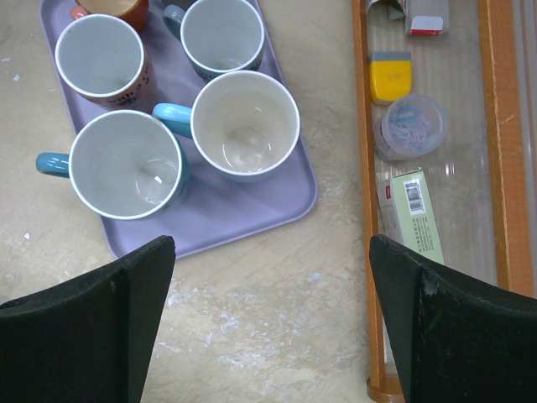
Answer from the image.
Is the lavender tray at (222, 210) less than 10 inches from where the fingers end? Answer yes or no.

Yes

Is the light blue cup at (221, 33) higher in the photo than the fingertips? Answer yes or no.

Yes.

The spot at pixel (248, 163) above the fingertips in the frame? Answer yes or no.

Yes.

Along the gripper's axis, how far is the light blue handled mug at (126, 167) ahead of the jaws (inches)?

About 5.4 inches, forward only.

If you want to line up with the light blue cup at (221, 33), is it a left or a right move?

From what I can see, left.

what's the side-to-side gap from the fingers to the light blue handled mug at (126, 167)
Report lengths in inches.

5.3 inches left or so.

